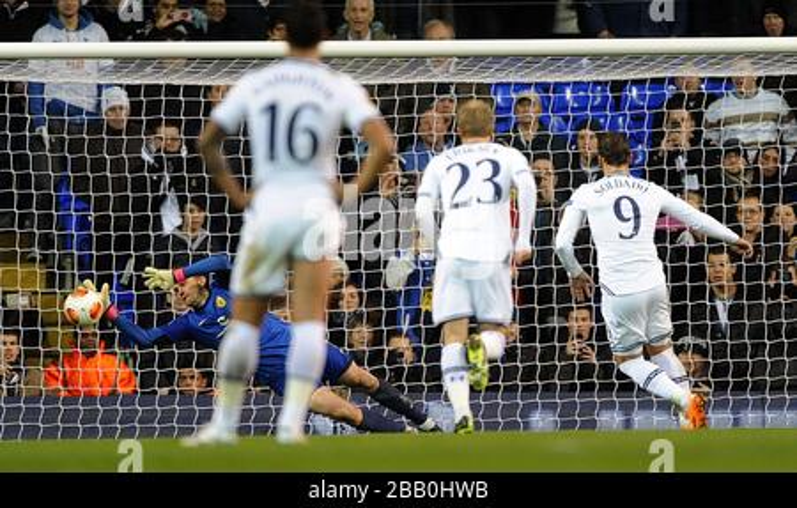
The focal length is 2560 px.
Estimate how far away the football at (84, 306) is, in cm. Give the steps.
Endpoints: (63, 306), (105, 306)
True size ≈ 26.7 cm
Apparent size = 105 - 63 = 42 px
Depth = focal length · true size / apparent size = 2560 · 26.7 / 42 = 1627.4 cm
